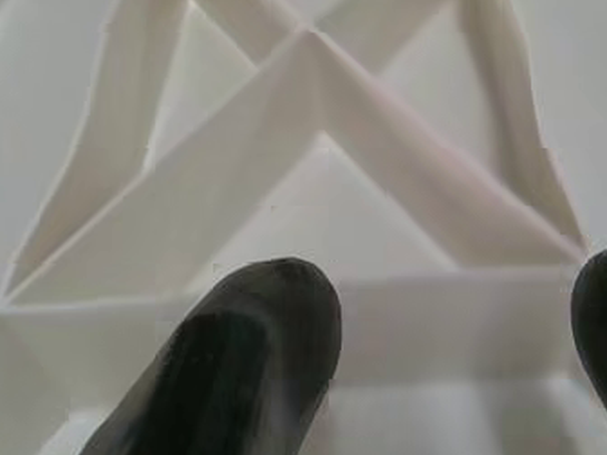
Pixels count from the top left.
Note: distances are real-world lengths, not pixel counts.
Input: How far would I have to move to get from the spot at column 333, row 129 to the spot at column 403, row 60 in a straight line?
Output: ~32mm
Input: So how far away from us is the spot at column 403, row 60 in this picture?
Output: ~178mm
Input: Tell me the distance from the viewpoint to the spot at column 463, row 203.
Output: ~136mm
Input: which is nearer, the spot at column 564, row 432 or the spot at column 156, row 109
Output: the spot at column 564, row 432
